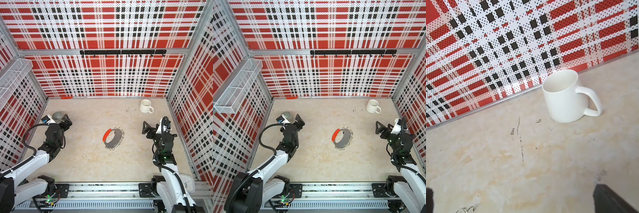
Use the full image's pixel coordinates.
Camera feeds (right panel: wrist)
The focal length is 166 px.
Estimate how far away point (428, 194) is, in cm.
9.0
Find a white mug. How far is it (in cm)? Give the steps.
Position in the image: (565, 96)
Edge pixels: (545, 101), (592, 90)
Size in pixels = sqrt((592 - 545)**2 + (101 - 90)**2) = 48 px
Physical size ~ 9.7 cm
Distance from the camera = focal length * physical size / size in pixels = 166 * 9.7 / 48 = 33.5 cm
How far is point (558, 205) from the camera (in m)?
0.271
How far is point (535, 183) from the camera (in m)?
0.315
